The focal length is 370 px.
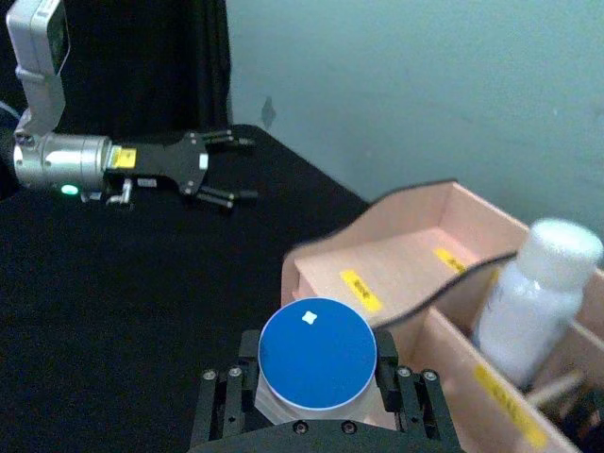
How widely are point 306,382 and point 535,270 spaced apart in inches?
5.80

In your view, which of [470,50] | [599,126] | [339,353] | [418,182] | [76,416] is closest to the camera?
[339,353]

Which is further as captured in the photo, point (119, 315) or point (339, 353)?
point (119, 315)

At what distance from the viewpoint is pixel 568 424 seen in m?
0.21

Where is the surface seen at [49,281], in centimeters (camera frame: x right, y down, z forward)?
(-28.4, 6.3, 41.8)

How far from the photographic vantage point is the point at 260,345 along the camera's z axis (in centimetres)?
14.8

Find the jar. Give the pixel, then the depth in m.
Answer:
[317,357], 0.145 m

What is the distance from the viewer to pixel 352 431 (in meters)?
0.10

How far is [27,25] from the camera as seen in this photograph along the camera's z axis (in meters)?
0.24

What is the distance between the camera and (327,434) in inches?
3.90

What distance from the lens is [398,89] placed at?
0.50 meters

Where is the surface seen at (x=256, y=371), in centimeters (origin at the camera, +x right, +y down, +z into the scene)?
(-1.6, 5.5, 14.0)

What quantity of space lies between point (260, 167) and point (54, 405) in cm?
49.6

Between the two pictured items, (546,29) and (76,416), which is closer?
(76,416)

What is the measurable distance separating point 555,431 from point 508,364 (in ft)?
0.14

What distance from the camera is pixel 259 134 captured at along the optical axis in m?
0.85

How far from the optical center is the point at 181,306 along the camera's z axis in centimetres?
39.9

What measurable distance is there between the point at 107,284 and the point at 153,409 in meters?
0.17
